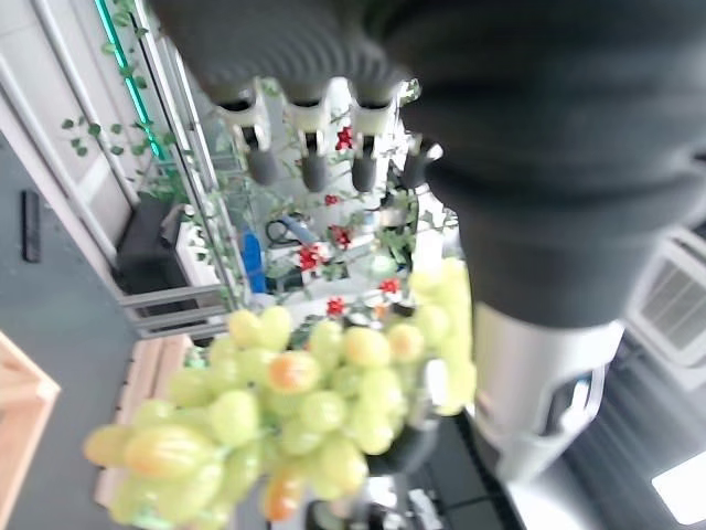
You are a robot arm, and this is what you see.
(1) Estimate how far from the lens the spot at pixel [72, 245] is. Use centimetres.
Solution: 82.6
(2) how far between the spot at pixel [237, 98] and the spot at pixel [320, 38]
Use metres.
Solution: 0.052
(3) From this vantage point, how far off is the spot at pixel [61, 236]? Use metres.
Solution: 0.785
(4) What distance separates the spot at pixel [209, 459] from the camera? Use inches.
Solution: 6.5
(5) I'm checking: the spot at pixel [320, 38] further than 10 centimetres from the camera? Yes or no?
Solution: No
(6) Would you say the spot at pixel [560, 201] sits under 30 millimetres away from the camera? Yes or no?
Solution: No
